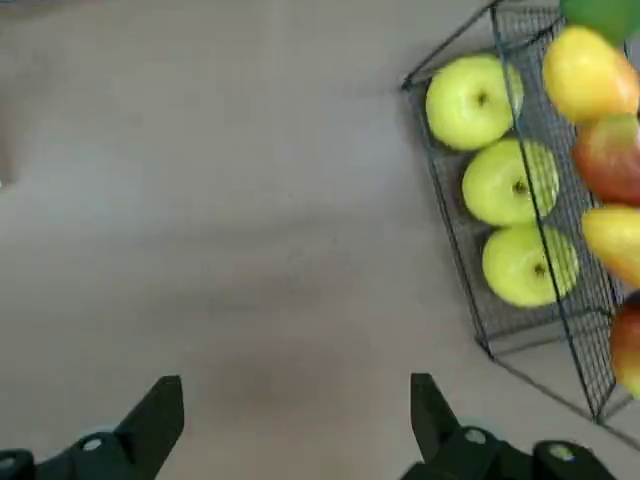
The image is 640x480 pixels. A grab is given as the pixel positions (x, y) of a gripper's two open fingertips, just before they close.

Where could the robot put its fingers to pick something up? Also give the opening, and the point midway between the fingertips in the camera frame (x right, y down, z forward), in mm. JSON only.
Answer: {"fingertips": [[467, 329], [487, 319]], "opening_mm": 33, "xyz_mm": [236, 125, 583]}

